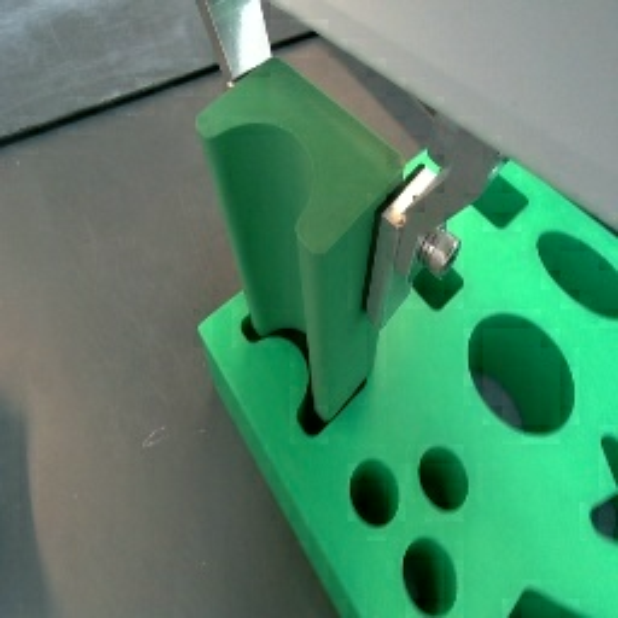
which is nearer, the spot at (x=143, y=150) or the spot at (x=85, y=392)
The spot at (x=85, y=392)

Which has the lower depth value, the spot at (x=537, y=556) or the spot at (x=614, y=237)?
The spot at (x=537, y=556)

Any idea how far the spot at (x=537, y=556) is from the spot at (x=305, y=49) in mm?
406 mm

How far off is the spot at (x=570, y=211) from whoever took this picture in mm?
241 mm

